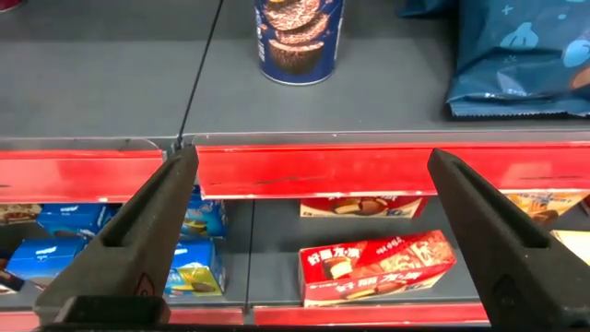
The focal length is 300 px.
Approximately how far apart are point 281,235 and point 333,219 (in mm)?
113

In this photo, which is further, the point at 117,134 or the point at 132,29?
the point at 132,29

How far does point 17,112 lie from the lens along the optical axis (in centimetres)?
22.2

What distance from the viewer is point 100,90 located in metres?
0.234

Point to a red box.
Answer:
[378,267]

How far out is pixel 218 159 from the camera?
0.207 meters

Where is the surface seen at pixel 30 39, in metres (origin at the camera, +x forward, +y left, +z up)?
(0.277, 0.242, 0.117)

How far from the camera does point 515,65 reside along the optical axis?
0.189 m

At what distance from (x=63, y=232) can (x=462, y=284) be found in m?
0.718

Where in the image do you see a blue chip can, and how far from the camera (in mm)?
(297, 37), 217 mm

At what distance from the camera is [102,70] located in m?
0.248

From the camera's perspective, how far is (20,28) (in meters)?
0.290

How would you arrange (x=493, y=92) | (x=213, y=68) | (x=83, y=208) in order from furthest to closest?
1. (x=83, y=208)
2. (x=213, y=68)
3. (x=493, y=92)

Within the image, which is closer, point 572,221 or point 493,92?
point 493,92

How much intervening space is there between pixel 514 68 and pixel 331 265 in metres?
0.365

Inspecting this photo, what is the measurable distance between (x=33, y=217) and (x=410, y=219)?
2.570 feet

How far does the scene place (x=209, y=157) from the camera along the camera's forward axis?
0.677 ft

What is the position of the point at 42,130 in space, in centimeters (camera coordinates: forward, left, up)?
(21.3, 17.8, 2.5)

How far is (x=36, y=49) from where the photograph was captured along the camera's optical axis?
26.8cm
